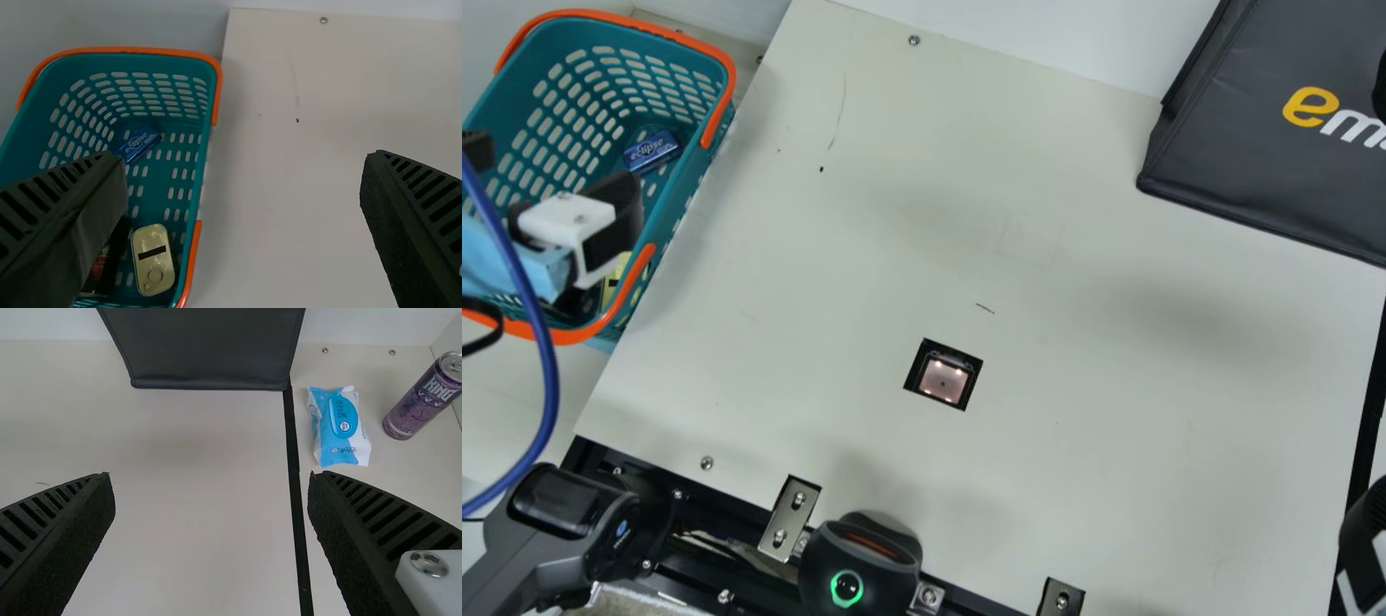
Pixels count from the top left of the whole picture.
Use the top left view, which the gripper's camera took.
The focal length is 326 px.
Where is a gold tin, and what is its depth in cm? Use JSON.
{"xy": [154, 261], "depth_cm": 48.8}
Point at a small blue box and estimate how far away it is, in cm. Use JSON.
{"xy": [138, 143], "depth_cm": 60.2}
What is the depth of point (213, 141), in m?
0.47
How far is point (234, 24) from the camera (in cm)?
57.1
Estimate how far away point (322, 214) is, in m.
0.43
